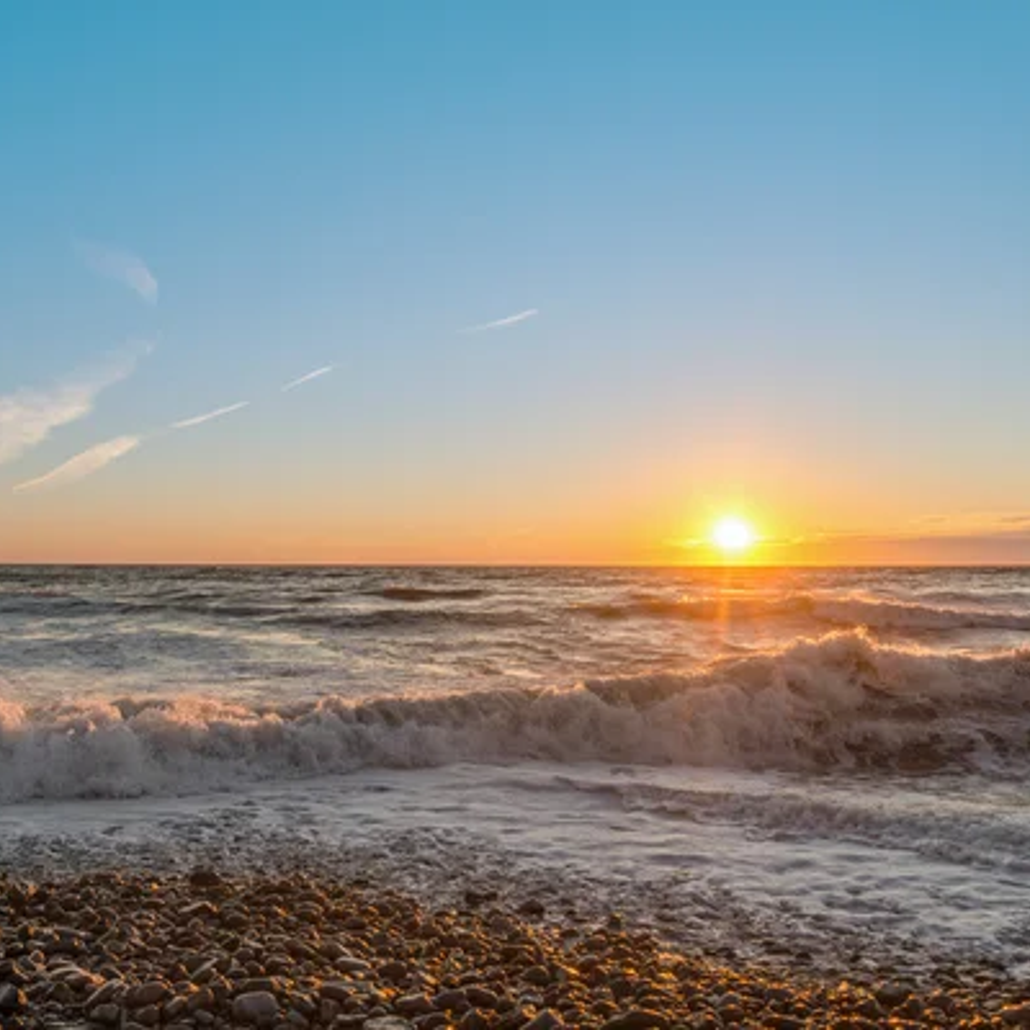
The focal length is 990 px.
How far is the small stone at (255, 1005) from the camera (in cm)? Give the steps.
Endpoints: (232, 1007), (280, 1007)
True size ≈ 21.3 cm
Apparent size = 280 - 232 = 48 px
Distance from the camera = focal length * true size / apparent size = 990 * 21.3 / 48 = 439.3 cm
